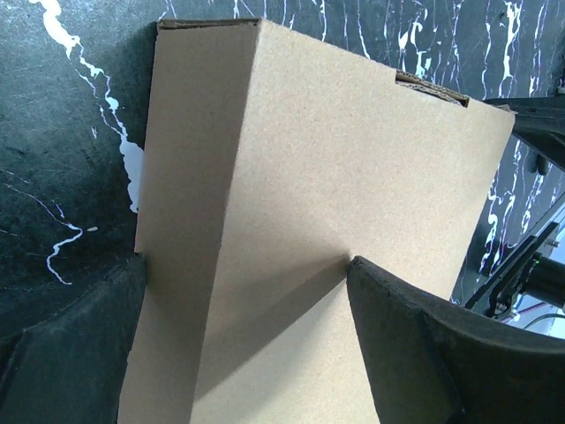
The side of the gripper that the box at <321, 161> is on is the right.
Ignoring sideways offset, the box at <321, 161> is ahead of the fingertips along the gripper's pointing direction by 0.006 metres.
